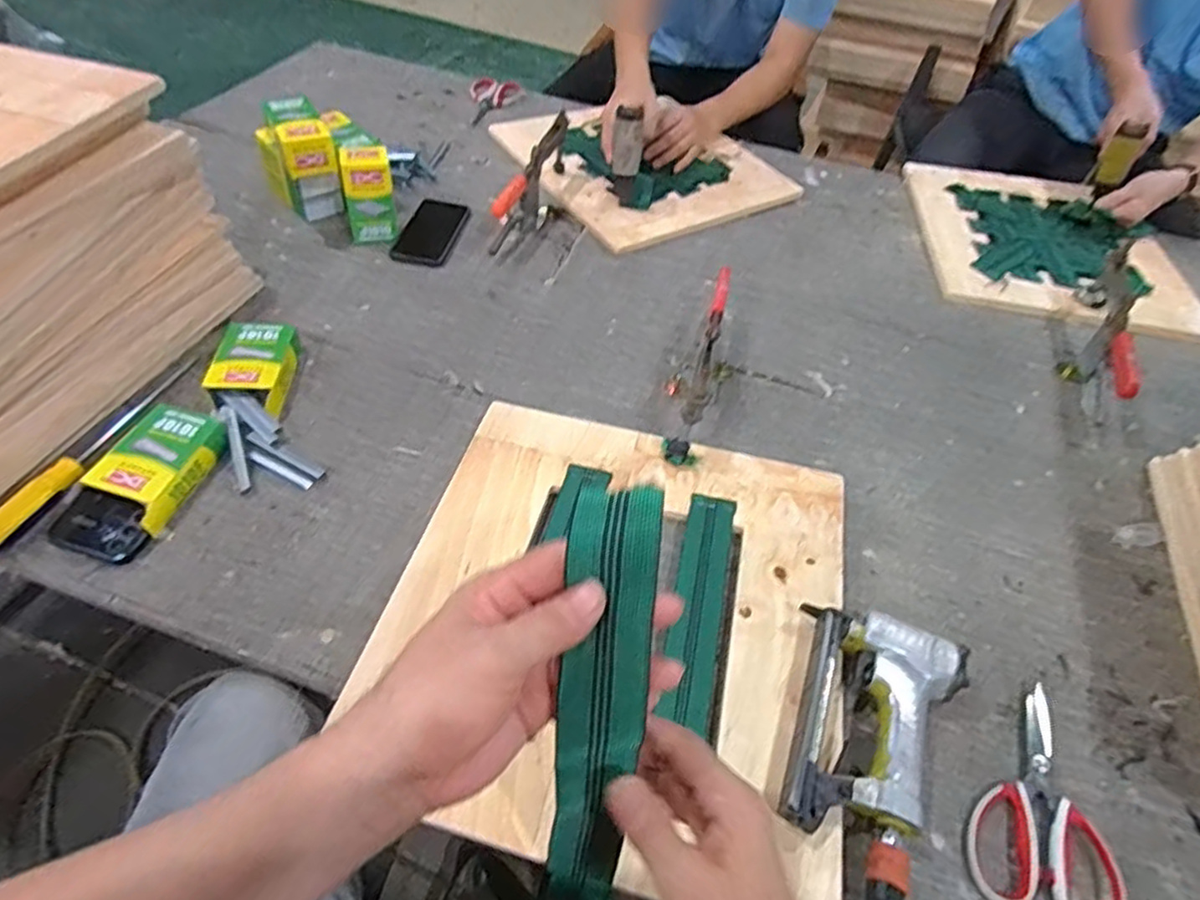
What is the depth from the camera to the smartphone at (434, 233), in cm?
99.8
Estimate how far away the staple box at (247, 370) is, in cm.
76.5
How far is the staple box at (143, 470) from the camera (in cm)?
66.7
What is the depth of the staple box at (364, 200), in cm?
95.1
